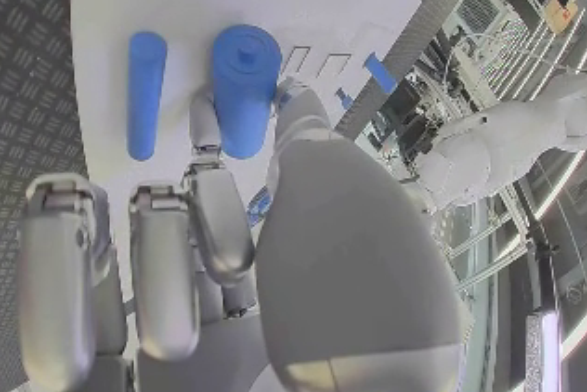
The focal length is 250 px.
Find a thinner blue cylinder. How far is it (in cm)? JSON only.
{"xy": [145, 93], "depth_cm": 8.8}
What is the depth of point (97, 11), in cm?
6.8
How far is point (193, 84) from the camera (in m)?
0.126
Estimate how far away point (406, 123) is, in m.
1.477
